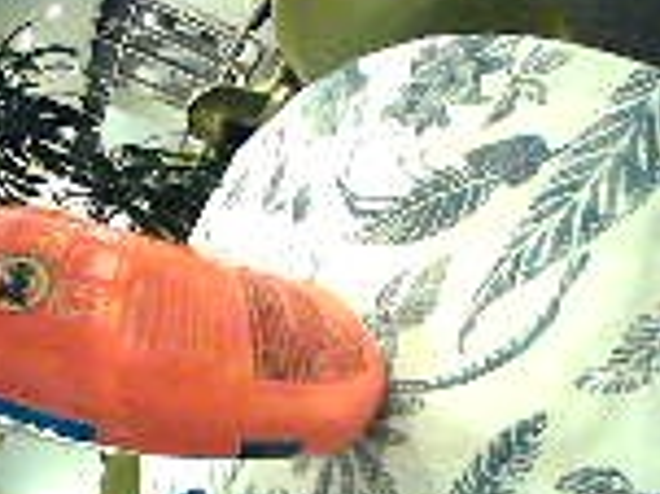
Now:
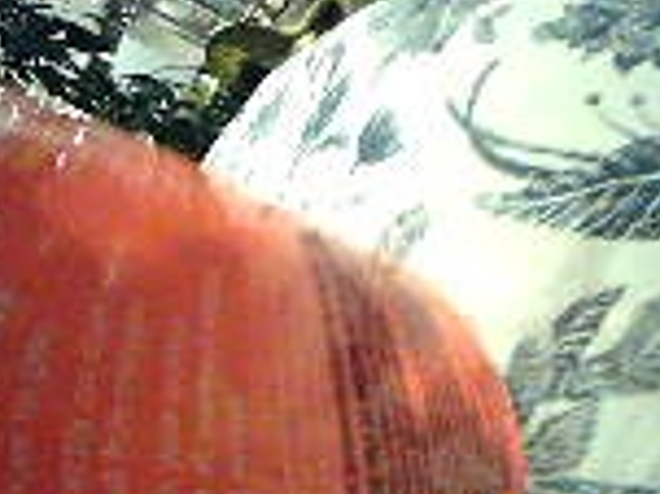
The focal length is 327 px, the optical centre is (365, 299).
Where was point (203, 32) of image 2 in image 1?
[183, 94]
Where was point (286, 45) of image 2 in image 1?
[261, 103]
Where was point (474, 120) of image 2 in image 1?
[347, 185]
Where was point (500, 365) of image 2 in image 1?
[355, 325]
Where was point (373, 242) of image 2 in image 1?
[299, 271]
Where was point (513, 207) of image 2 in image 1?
[360, 237]
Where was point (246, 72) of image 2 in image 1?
[228, 131]
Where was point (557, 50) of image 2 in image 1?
[390, 125]
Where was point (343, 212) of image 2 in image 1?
[284, 256]
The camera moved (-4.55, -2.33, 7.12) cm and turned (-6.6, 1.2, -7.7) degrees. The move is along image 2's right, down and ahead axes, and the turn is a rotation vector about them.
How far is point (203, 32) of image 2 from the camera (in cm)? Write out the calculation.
Match in image 1: (183, 94)
Lens distortion: too large to triangulate
Estimated depth ≈ 335.2 cm
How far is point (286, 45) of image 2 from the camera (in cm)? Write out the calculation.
Match in image 1: (261, 103)
Lens distortion: too large to triangulate
Estimated depth ≈ 165.2 cm
